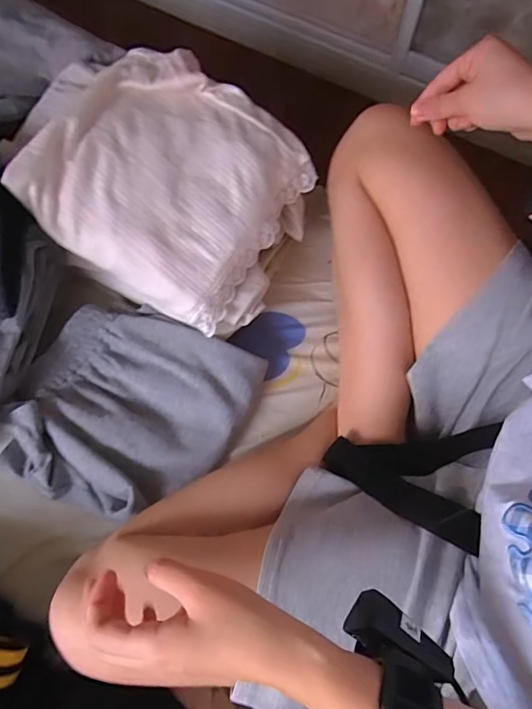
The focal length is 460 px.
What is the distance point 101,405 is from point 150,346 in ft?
0.274

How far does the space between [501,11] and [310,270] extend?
0.982 metres

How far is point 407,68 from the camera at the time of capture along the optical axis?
130.4 centimetres

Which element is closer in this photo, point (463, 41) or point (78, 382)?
point (78, 382)

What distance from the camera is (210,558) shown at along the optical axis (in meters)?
0.387

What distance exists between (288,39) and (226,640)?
5.154 ft

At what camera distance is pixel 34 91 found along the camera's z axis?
0.571 metres

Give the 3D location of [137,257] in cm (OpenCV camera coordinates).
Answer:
(-12.9, -9.4, 46.8)

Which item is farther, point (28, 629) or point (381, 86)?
point (381, 86)

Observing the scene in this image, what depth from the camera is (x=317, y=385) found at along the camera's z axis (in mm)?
559

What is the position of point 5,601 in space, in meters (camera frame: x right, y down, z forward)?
(-0.265, 0.251, 0.438)

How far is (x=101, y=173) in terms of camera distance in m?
0.470

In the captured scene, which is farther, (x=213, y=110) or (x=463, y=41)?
(x=463, y=41)

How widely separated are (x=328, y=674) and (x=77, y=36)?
2.426 ft

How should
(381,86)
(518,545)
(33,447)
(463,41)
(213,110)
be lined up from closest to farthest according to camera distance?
(518,545) < (33,447) < (213,110) < (463,41) < (381,86)

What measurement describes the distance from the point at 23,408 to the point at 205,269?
23.4 centimetres

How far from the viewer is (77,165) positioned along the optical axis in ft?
1.518

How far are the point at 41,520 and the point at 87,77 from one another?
1.684 ft

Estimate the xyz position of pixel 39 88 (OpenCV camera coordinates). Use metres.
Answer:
(-0.269, -0.311, 0.574)

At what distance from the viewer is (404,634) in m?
0.285

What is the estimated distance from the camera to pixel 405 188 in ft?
1.620

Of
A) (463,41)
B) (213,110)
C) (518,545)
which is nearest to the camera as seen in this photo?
(518,545)

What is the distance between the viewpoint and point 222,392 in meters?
0.507
